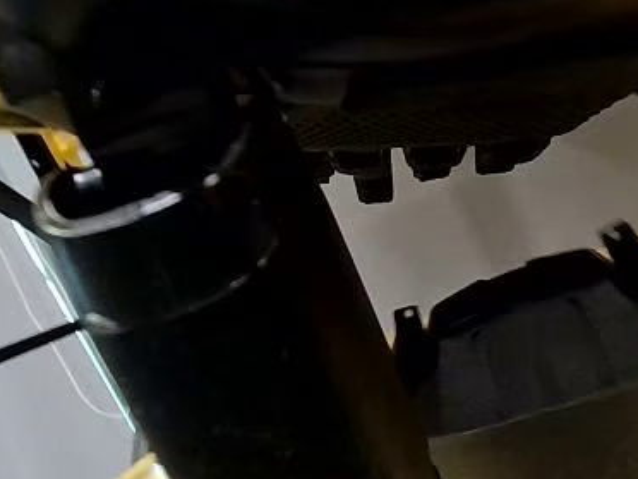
the surface at (539,476) further from lens than the surface at (455,121)
Write 1 for yes and 0 for no.
1
the surface at (403,134) further from lens than the surface at (561,11)
Write 1 for yes and 0 for no.
1
Tell me how far it is between the surface at (421,457) and the surface at (403,134). I need it in cm.
Around 4.5 cm
depth from camera for the surface at (421,457)
I need it in cm.
Around 6.7 cm
Find out if the surface at (134,349) is farther than 10 cm from the camera
Write 1 for yes and 0 for no.
0
Determine the distance from the surface at (561,11) to the surface at (455,121). I need it in cm.
Around 2.2 cm
i need the depth for the surface at (385,102)
I need it in cm.
Around 6.3 cm
Not the pixel distance, the real one: how far is the surface at (134,349) from the surface at (539,476) in cm?
Around 13.6 cm
